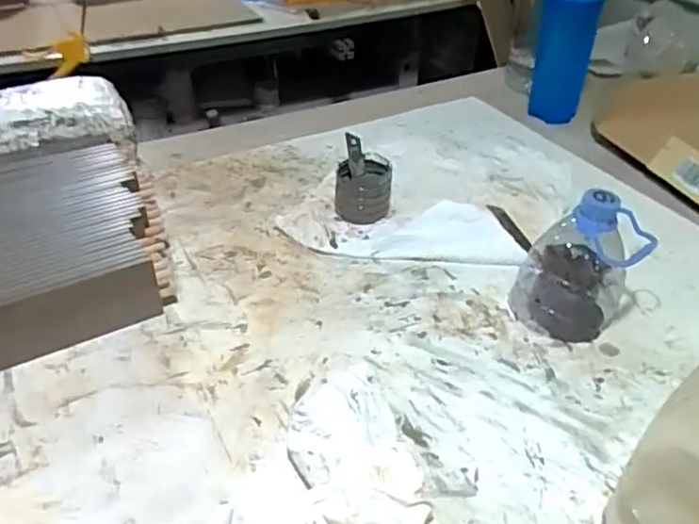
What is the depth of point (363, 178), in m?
0.683
